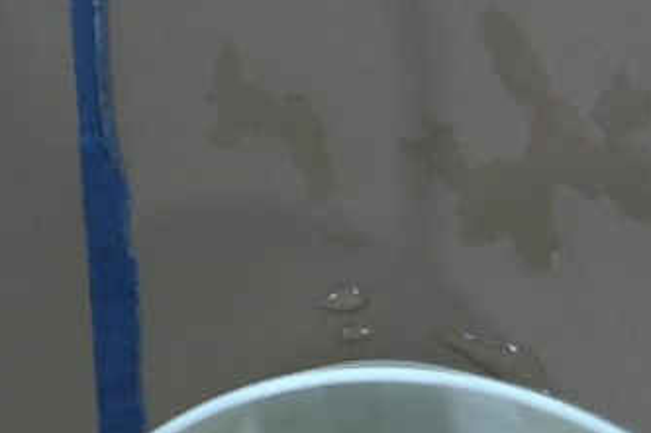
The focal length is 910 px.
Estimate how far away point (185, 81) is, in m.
0.174
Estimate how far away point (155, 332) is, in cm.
17.9
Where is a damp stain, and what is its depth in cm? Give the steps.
Pixel: (251, 110)
Opposite edges: (212, 85), (334, 173)
Apparent span = √((334 - 212)² + (173 - 85)²) = 150 px
True span ≈ 2.9 cm
Depth = focal length · true span / apparent span = 910 · 2.9 / 150 = 17.6 cm
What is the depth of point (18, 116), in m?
0.181
